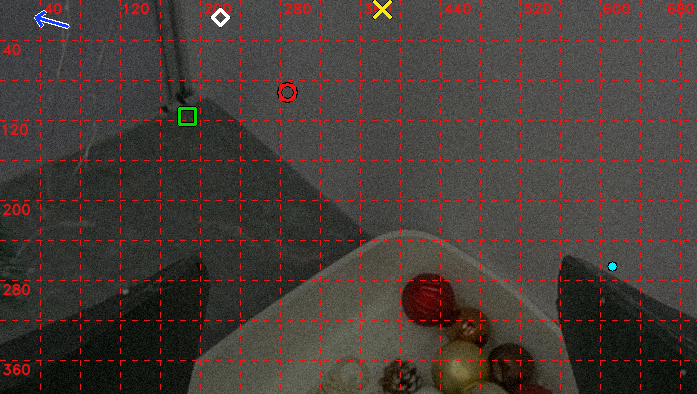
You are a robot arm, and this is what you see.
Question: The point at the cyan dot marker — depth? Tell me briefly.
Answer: 50.0cm.

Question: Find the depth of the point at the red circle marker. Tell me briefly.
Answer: 74.7cm or so.

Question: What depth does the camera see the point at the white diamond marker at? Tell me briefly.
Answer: Roughly 78.3cm.

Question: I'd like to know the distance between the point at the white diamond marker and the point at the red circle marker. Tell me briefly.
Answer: About 14.0cm.

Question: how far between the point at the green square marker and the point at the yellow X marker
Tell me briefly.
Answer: roughly 41.4cm

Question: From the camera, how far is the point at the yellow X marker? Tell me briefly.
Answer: The camera is 56.4cm from the point at the yellow X marker.

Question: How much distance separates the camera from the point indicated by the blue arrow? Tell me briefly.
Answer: It's 75.1cm away.

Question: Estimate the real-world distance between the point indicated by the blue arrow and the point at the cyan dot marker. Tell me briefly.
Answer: The distance is about 70.9cm.

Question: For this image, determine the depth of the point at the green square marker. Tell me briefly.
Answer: Somewhere near 87.9cm.

